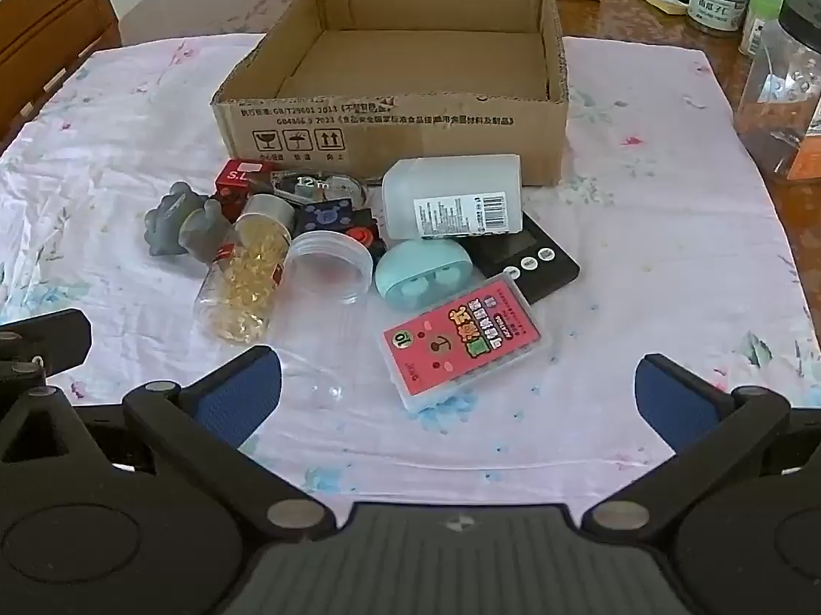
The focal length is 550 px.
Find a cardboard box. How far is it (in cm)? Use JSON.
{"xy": [369, 75], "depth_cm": 49.3}
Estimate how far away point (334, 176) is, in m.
0.391
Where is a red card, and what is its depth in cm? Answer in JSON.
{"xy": [484, 325], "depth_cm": 30.4}
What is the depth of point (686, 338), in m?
0.312
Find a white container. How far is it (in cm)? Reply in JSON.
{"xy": [431, 196], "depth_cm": 32.6}
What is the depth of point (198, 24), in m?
0.637
